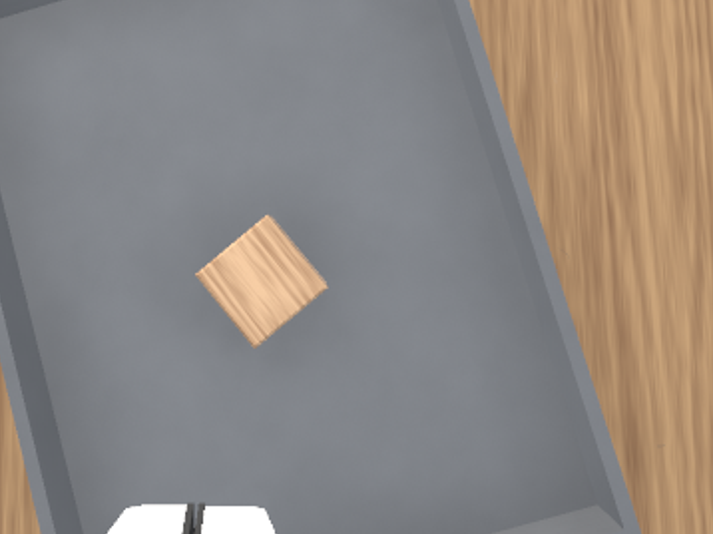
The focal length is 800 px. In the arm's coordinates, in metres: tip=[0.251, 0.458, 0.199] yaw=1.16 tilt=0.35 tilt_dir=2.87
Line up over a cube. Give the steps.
Cube: at (261, 281)
Spot straight below the gripper: (279, 320)
Error right in the image ≈ -0.008 m
Error up in the image ≈ 0.016 m
Image right, in the arm's axes = (cos(yaw), sin(yaw)) = (cos(1.16), sin(1.16)) = (0.399, 0.917)
Image up, in the arm's axes = (-sin(yaw), cos(yaw)) = (-0.917, 0.399)
Move = error right × image right + error up × image up = -0.008 × (0.399, 0.917) + 0.016 × (-0.917, 0.399) = (-0.018, -0.001) m
Target = tip + move = (0.251, 0.458) + (-0.018, -0.001) = (0.233, 0.457) m
Length of the move = √((-0.018)² + (-0.001)²) = 0.018 m
Lined up already (within 0.02 m)? 0.018 < 0.02, so yes
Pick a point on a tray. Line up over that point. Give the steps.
Tray: at (365, 168)
Spot straight below the gripper: (279, 320)
Error right in the image ≈ 0.038 m
Error up in the image ≈ 0.067 m
Image right, in the arm's axes = (cos(yaw), sin(yaw)) = (cos(1.16), sin(1.16)) = (0.399, 0.917)
Image up, in the arm's axes = (-sin(yaw), cos(yaw)) = (-0.917, 0.399)
Move = error right × image right + error up × image up = 0.038 × (0.399, 0.917) + 0.067 × (-0.917, 0.399) = (-0.046, 0.062) m
Target = tip + move = (0.251, 0.458) + (-0.046, 0.062) = (0.205, 0.520) m
Length of the move = √((-0.046)² + 0.062²) = 0.077 m
Lined up already (within 0.02 m)? 0.077 ≥ 0.02, so no
